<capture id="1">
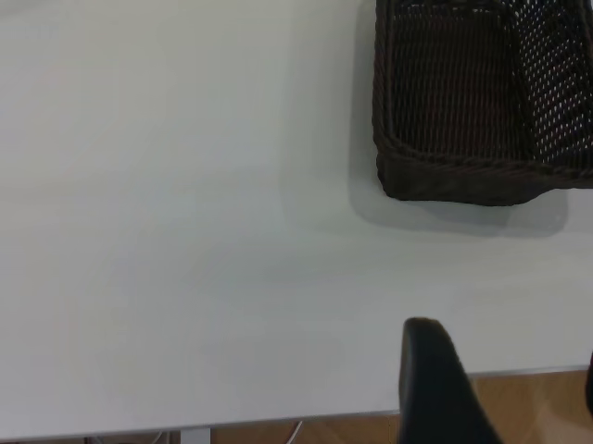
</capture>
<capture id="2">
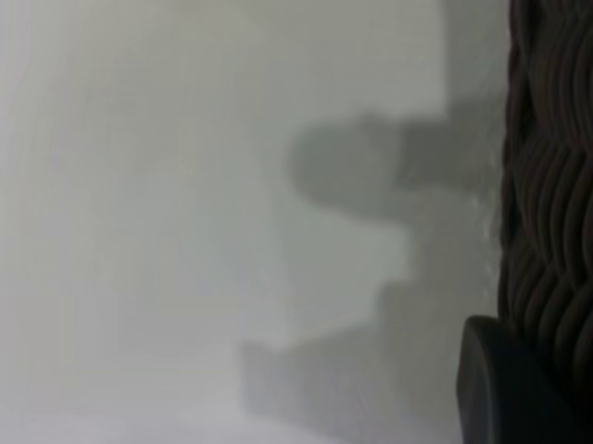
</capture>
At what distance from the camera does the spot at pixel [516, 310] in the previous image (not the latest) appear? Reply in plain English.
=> It's about 19.8 in away.
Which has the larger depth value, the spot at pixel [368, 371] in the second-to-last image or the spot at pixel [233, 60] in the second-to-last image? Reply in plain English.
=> The spot at pixel [233, 60] in the second-to-last image is the more distant one.
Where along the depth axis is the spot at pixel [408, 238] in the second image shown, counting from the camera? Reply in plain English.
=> Roughly 7.7 in.
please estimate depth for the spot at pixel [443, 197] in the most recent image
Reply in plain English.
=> Somewhere near 7.5 in.
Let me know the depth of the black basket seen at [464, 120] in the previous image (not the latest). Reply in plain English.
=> 23.1 in.
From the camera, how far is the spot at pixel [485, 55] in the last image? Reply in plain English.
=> Roughly 7.3 in.
